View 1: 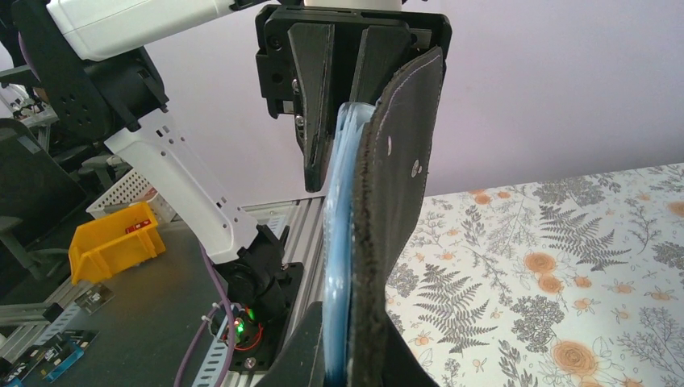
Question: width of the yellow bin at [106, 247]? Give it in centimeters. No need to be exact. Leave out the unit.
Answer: 19

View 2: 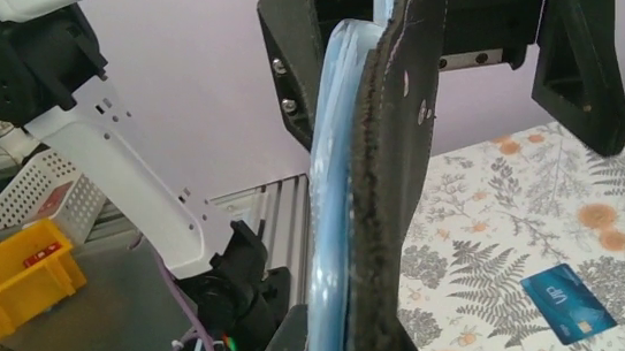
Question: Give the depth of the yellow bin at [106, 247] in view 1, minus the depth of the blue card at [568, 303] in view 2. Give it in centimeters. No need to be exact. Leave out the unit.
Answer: 20

